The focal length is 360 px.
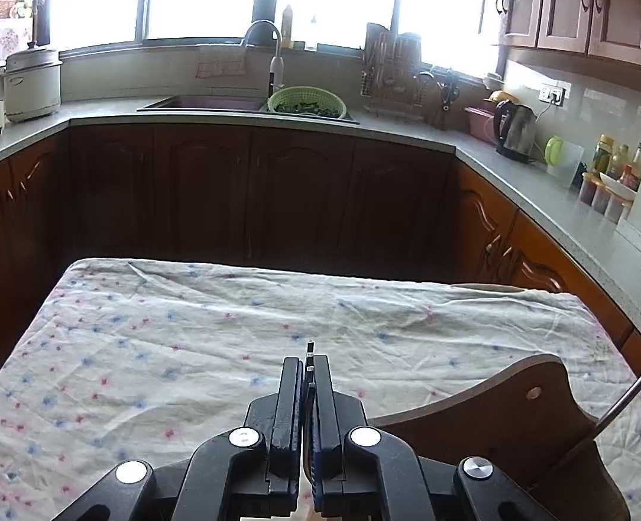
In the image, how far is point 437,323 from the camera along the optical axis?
1.356ft

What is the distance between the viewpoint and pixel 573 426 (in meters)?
0.124

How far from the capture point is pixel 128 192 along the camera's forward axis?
1.216 meters

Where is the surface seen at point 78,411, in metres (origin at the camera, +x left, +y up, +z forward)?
(0.202, -0.126, 0.238)

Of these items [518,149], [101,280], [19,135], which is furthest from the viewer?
[518,149]

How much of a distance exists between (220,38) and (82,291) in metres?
1.693

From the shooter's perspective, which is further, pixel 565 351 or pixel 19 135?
pixel 19 135

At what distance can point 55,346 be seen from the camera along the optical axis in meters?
0.289

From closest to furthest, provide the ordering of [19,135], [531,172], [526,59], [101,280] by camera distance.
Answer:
[101,280], [19,135], [531,172], [526,59]

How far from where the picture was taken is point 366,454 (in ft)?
0.218

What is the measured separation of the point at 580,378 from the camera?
35.3 cm

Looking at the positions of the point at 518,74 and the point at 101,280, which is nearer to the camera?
the point at 101,280

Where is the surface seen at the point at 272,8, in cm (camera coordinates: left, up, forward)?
(22.4, 128.0, 152.2)

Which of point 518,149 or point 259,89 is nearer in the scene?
point 518,149

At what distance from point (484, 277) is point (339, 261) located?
0.597m

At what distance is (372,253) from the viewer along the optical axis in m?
1.400

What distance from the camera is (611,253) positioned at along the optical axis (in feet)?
1.968

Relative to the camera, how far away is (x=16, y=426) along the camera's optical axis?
0.204 m

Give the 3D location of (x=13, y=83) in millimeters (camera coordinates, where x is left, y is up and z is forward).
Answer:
(1185, 718, 917)

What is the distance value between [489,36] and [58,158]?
1.895 meters

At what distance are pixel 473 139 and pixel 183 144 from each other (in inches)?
46.71

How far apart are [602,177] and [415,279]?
844 mm

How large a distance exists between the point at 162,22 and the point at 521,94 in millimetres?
1911
